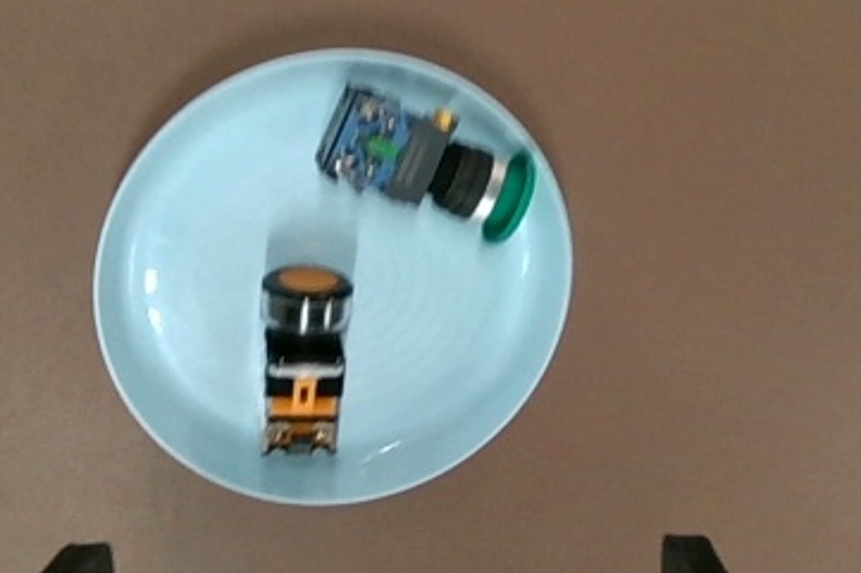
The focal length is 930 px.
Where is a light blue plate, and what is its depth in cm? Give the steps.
Position in the image: (223, 199)
Edges: (96, 278), (571, 278)
Size in pixels = 571 - 96 = 475 px
True size: about 18.5 cm
Depth = focal length * true size / size in pixels = 930 * 18.5 / 475 = 36.2 cm
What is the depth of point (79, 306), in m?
0.353
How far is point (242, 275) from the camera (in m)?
0.364
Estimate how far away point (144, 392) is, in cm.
35.6
